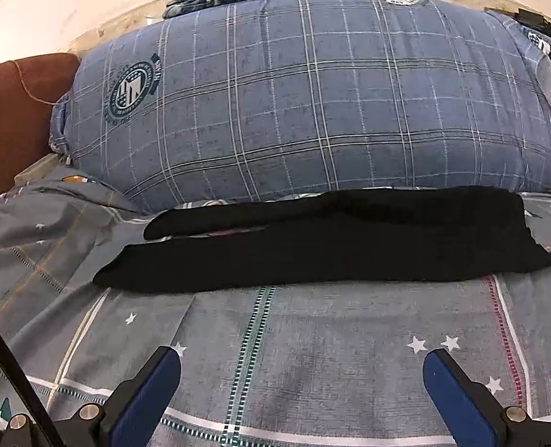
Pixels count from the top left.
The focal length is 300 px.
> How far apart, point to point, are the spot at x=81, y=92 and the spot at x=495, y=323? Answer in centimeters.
92.0 cm
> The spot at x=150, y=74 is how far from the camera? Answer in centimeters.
55.7 cm
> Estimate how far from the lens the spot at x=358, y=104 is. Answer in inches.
20.7 in
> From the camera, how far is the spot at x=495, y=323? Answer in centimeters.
23.9 cm
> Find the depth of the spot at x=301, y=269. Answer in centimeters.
33.5 cm
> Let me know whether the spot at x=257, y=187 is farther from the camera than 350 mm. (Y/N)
Y
